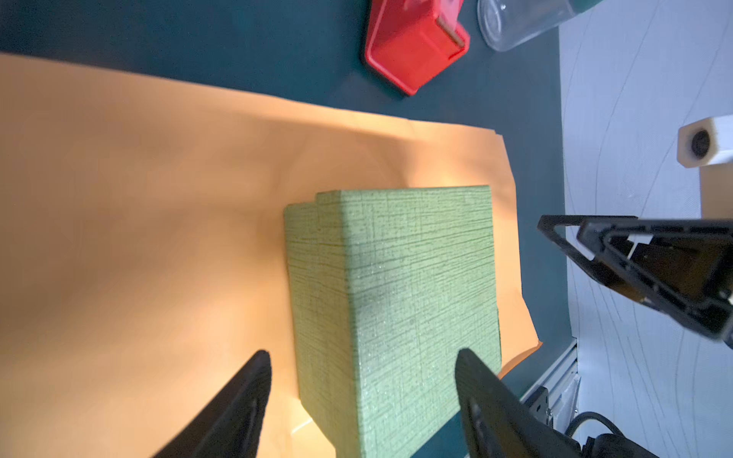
- the red tape dispenser at column 418, row 39 offset from fingertips: right 4cm / up 11cm / forward 15cm
